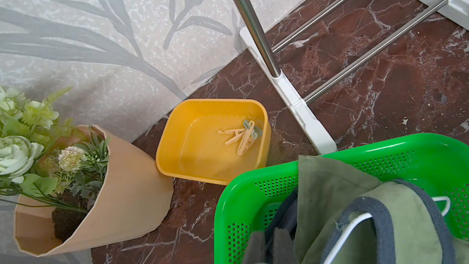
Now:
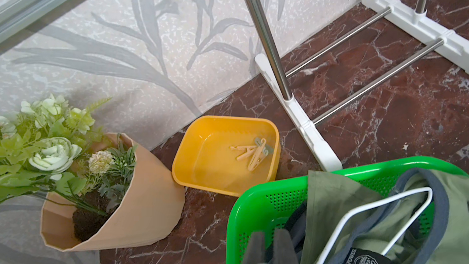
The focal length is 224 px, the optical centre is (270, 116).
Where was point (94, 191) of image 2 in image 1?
[68, 190]
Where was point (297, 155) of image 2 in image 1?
[289, 137]
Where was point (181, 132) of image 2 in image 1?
[166, 118]
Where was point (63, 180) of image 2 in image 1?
[27, 182]
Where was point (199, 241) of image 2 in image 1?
[190, 231]
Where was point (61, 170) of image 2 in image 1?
[21, 172]
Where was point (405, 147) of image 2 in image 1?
[404, 122]
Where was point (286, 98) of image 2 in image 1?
[274, 75]
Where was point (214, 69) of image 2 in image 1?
[195, 47]
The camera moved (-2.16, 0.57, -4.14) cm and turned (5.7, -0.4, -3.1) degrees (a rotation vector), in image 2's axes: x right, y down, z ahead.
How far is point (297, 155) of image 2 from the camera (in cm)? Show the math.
Match in image 1: (289, 137)
Lens distortion: small
With the camera's turn undone = (289, 137) rotated by (-5.7, 0.4, 3.1) degrees = (289, 161)
Parallax in x = 289 - 297 = -8 px, too small to triangulate
Depth by eye ≈ 50.4 cm
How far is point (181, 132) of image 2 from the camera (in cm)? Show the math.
Match in image 1: (166, 118)
Lens distortion: small
With the camera's turn undone = (166, 118) rotated by (-5.7, 0.4, 3.1) degrees = (167, 135)
Parallax in x = 167 - 181 = -14 px
Pixels from centre = 167 - 270 = -103 px
Depth = (focal length * move right - pixels from centre * move ahead) / parallax = (224 * (-2.16) - (-103) * (-4.14)) / (-14) = (-483.84 - 426.42) / (-14) = -910.26 / (-14) = 65.0 cm
